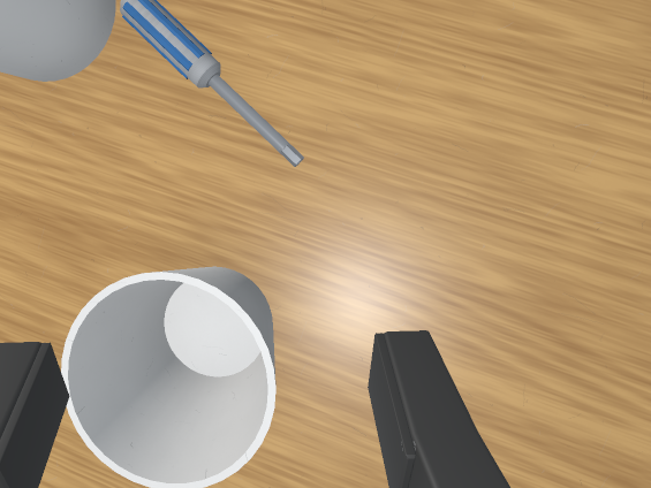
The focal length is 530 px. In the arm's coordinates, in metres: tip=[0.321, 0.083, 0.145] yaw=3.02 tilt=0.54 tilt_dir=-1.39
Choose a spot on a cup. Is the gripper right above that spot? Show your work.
Cup: pixel (173, 375)
Going straight down, the gripper lands at: (302, 239)
Offset right in the picture ≈ -0.066 m
Offset up in the picture ≈ -0.068 m
Picture right, in the arm's axes = (cos(yaw), sin(yaw)) = (cos(3.02), sin(3.02)) = (-0.993, 0.121)
Picture up, in the arm's axes = (-sin(yaw), cos(yaw)) = (-0.121, -0.993)
Move = offset right × picture right + offset up × picture up = -0.066 × (-0.993, 0.121) + (-0.068) × (-0.121, -0.993) = (0.074, 0.060) m
New position = tip + move = (0.321, 0.083) + (0.074, 0.060) = (0.395, 0.143) m
Distance to move = √(0.074² + 0.060²) = 0.095 m
Lined up (within 0.02 m)? 0.095 ≥ 0.02, so no
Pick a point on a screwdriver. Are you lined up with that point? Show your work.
Screwdriver: pixel (194, 61)
Going straight down, the gripper lands at: (302, 239)
Offset right in the picture ≈ -0.049 m
Offset up in the picture ≈ 0.089 m
Picture right, in the arm's axes = (cos(yaw), sin(yaw)) = (cos(3.02), sin(3.02)) = (-0.993, 0.121)
Picture up, in the arm's axes = (-sin(yaw), cos(yaw)) = (-0.121, -0.993)
Move = offset right × picture right + offset up × picture up = -0.049 × (-0.993, 0.121) + 0.089 × (-0.121, -0.993) = (0.038, -0.094) m
New position = tip + move = (0.321, 0.083) + (0.038, -0.094) = (0.359, -0.011) m
Distance to move = √(0.038² + (-0.094)²) = 0.101 m
Lined up (within 0.02 m)? 0.101 ≥ 0.02, so no
